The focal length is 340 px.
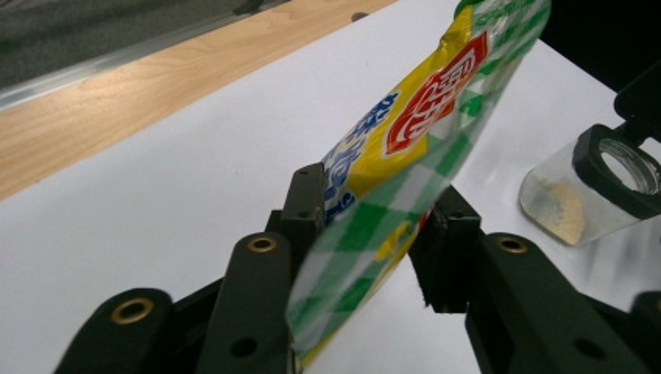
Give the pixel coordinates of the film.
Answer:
(390, 194)

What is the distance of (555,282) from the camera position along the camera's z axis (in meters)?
0.06

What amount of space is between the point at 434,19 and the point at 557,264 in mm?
354

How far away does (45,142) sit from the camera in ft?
0.83

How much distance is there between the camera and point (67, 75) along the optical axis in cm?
103.5

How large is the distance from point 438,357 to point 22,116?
35.9 cm

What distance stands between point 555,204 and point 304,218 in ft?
1.01

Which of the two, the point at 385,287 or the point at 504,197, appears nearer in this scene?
the point at 385,287

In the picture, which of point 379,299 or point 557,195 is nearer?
point 379,299

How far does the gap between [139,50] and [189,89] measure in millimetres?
1074

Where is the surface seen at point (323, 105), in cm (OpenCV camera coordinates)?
(-0.7, -7.9, 32.8)

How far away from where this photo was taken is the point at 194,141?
0.27 m

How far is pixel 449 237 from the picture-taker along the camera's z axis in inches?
3.09

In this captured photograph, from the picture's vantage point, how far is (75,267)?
20.1 cm

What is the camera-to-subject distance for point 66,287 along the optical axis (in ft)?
0.64

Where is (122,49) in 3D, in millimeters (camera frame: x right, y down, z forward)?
(-713, -473, 1150)

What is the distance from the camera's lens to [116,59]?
1116mm

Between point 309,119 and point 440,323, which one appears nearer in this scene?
point 440,323
